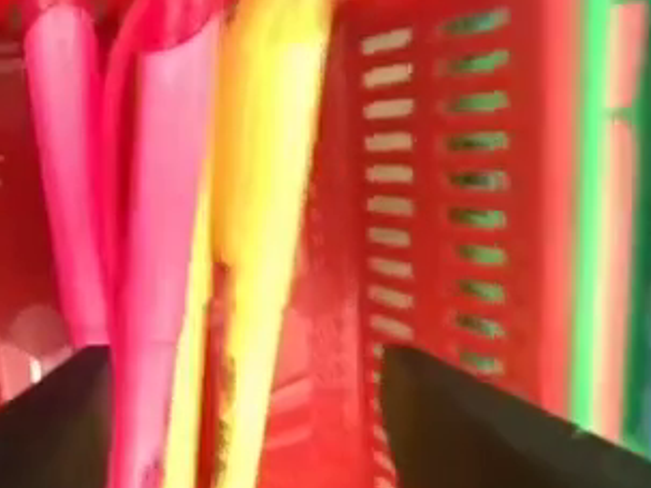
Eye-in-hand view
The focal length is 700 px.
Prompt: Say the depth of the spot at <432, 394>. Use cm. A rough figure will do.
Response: Depth: 9 centimeters.

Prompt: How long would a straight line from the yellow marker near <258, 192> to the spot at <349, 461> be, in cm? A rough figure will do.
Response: roughly 9 centimeters

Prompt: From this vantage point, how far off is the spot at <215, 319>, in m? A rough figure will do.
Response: The spot at <215, 319> sits about 0.13 meters away.

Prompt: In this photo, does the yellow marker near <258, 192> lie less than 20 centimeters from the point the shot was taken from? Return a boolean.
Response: True

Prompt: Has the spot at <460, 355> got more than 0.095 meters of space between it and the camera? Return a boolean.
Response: True

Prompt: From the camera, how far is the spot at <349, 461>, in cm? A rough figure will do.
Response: I'd say 18 centimeters.

